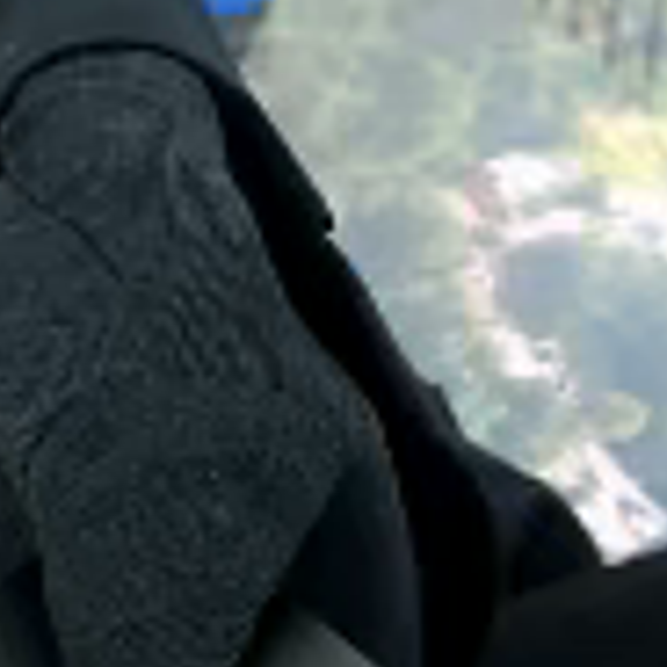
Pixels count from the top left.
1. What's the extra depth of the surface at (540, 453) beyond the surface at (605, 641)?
Roughly 5.4 in farther from the camera.
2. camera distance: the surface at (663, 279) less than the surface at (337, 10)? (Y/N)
Y
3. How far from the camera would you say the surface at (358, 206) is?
Its depth is about 28.3 in.
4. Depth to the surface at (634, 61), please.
The camera is 31.2 in from the surface at (634, 61).
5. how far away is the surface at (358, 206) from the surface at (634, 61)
It comes to 6.4 in.
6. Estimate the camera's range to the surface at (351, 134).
The depth is 29.9 in.
